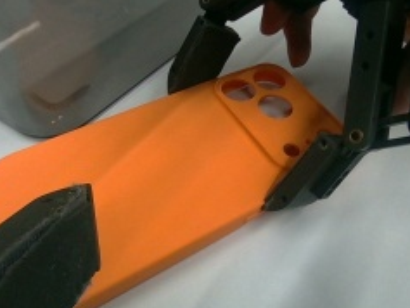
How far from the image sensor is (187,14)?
0.723ft

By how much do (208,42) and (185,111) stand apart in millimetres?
34

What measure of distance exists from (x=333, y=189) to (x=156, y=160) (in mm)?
75

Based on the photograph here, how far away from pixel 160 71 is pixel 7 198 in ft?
0.345

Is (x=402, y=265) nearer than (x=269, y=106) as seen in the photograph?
Yes

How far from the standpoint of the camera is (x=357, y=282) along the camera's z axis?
0.144 metres

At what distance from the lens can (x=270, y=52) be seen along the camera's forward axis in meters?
0.234

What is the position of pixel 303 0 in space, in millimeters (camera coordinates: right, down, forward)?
(46, -71, 173)

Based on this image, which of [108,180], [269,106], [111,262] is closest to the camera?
[111,262]

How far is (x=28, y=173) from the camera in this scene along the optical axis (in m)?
0.161

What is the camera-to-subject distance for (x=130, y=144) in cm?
17.0

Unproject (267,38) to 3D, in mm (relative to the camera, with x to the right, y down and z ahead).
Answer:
(41, -74, 244)

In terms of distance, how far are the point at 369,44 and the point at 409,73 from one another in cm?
1.8

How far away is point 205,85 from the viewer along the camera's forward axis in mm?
193

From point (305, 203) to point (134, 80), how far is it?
0.378 ft

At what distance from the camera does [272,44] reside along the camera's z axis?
24.0 centimetres

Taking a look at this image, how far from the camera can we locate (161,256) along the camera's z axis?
13.9cm

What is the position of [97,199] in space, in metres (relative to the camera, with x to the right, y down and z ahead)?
(-0.042, 0.018, 0.154)

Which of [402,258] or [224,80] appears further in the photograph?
[224,80]

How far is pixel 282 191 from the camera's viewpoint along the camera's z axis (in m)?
0.146

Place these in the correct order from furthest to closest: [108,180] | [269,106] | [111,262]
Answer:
1. [269,106]
2. [108,180]
3. [111,262]

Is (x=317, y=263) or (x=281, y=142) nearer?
(x=317, y=263)
